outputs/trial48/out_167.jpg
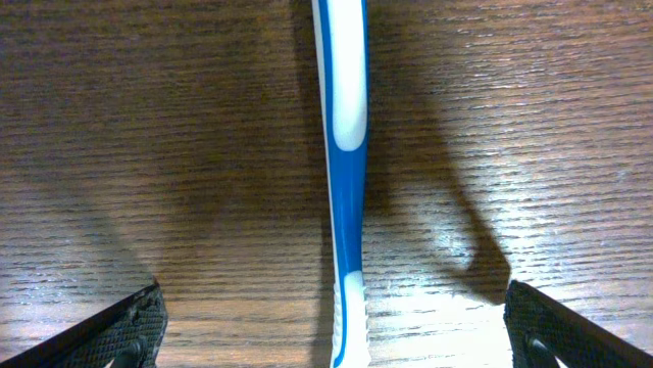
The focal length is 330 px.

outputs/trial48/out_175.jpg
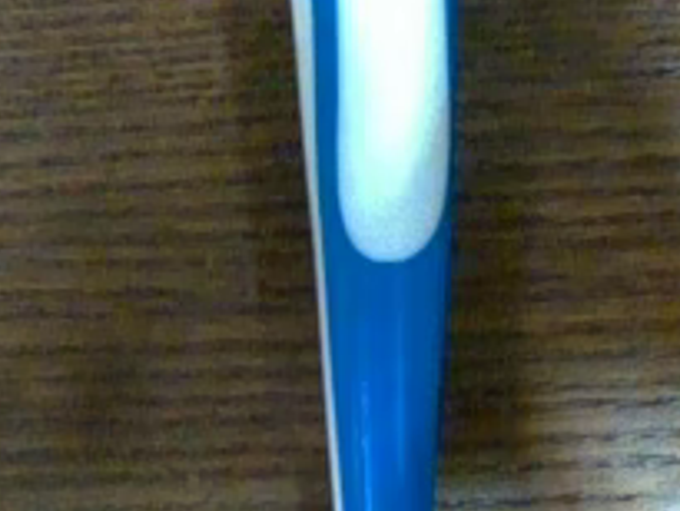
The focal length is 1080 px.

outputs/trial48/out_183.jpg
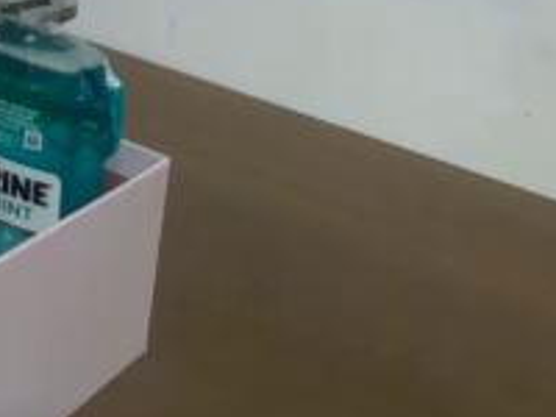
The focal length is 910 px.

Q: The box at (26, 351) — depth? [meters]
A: 0.307 metres
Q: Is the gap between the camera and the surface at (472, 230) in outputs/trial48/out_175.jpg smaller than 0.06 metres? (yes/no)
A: no
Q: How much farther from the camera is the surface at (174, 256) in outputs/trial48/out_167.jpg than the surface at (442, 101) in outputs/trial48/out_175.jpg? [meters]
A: 0.020 metres
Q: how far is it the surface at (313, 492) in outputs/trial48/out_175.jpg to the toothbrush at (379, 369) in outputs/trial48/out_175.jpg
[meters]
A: 0.018 metres
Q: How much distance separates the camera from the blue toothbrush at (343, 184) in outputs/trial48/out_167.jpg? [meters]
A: 0.075 metres
